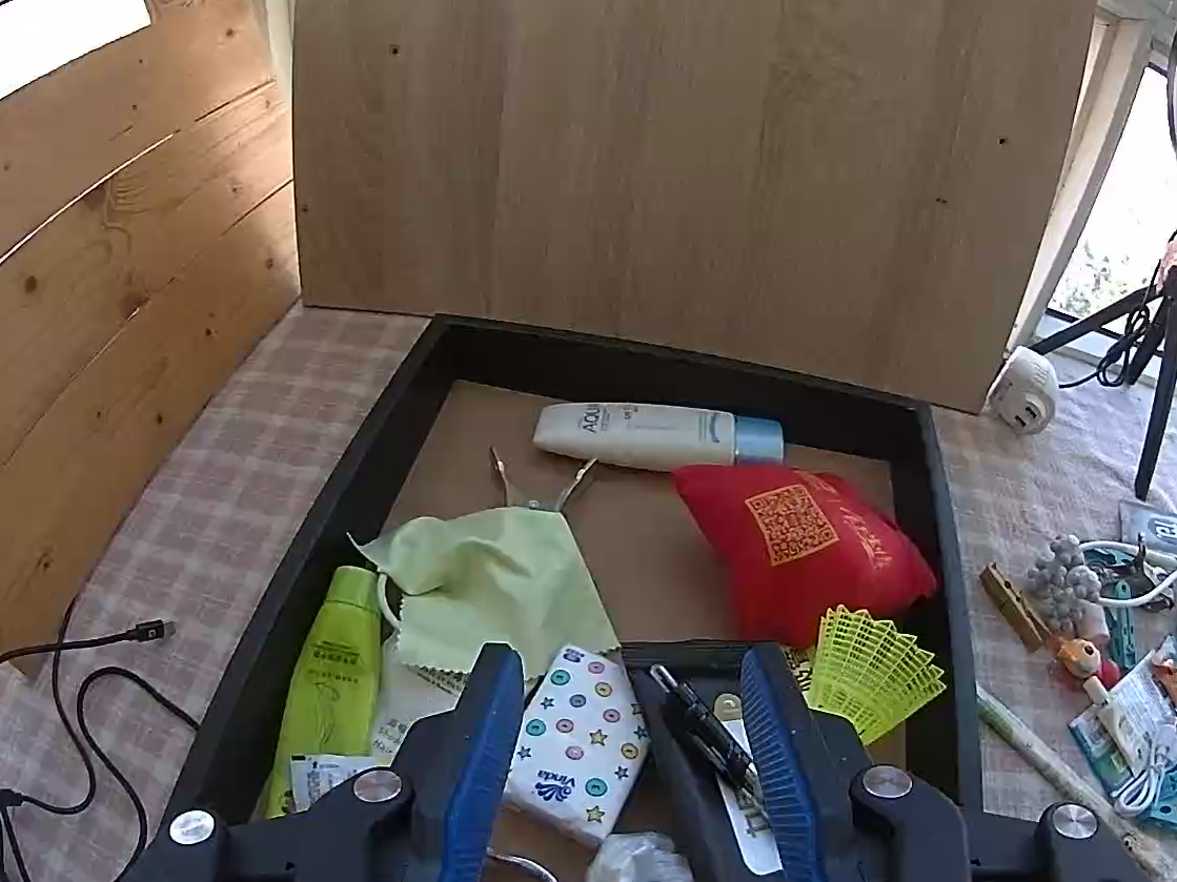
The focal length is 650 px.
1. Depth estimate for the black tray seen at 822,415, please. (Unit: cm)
39.1
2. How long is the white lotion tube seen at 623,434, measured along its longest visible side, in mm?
142
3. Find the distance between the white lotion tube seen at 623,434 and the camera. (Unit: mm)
363
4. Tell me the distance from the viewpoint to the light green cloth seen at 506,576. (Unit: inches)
11.3
